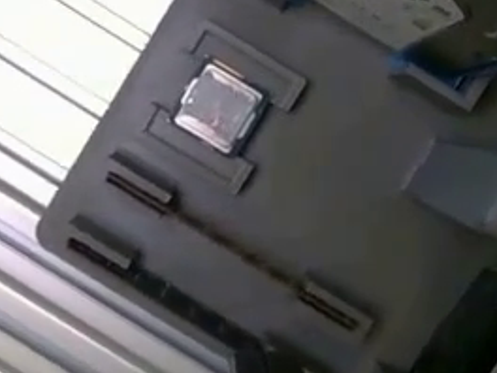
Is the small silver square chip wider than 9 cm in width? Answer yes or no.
no
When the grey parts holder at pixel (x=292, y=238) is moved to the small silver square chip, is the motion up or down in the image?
up
